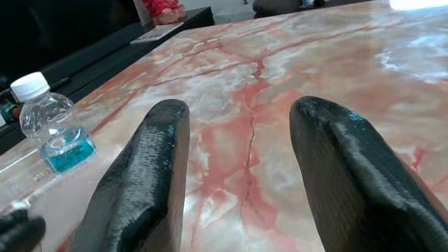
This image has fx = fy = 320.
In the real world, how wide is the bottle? 2.0in
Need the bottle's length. 3.9in
